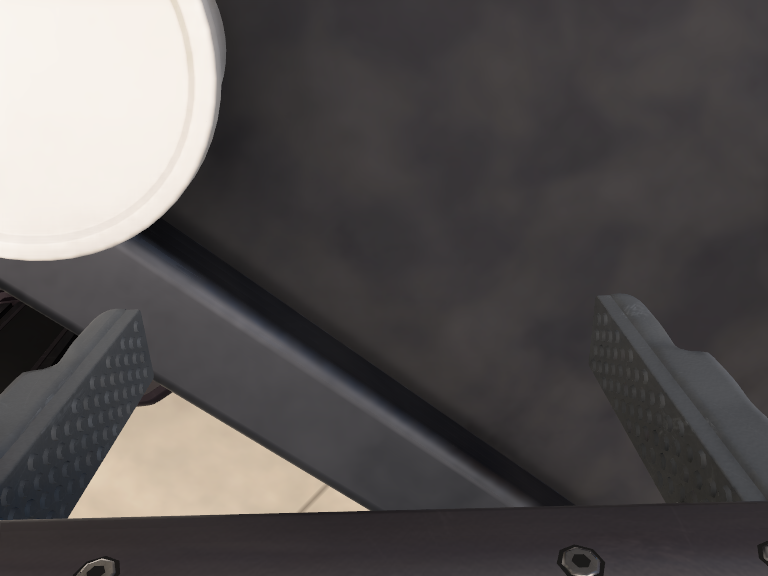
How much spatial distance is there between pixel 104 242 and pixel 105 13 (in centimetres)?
5.6

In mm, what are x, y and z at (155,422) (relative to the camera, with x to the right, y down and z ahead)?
(-439, 258, 1249)

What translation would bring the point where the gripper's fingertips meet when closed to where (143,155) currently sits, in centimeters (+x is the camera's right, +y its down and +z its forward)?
(-5.7, -4.6, 0.2)

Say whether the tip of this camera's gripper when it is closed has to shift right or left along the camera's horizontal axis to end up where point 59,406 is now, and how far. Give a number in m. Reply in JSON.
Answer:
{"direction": "left", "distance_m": 0.057}

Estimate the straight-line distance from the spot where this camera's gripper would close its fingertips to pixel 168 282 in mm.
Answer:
105

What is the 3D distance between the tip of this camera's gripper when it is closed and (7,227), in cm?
9.9

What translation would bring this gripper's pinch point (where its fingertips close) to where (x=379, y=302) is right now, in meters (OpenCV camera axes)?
(0.002, -0.006, 0.122)

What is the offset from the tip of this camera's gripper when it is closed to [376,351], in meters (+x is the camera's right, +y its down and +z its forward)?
(0.000, 0.016, 0.131)

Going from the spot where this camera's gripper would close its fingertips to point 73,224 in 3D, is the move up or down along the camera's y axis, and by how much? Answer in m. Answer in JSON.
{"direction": "up", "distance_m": 0.029}

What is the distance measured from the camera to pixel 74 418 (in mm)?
126

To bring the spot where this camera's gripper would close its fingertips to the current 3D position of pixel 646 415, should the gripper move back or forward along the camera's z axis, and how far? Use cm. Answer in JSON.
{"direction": "back", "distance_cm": 3.7}

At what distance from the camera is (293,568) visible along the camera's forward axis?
0.068 metres

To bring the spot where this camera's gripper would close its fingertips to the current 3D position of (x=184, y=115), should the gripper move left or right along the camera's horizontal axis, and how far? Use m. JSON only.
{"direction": "left", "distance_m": 0.046}

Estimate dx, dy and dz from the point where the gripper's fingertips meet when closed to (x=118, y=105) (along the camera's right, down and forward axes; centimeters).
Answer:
(-6.1, -5.7, -0.3)

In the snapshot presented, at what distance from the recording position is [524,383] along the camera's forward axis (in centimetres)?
30.8

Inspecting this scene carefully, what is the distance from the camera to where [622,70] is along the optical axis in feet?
0.829

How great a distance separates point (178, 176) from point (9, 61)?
0.046 m

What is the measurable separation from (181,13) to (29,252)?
0.074 meters

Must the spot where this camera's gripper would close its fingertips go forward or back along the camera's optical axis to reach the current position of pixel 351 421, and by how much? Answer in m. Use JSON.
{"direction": "forward", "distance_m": 0.104}

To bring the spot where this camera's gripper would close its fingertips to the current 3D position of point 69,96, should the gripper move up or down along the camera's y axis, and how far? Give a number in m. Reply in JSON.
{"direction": "up", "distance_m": 0.059}
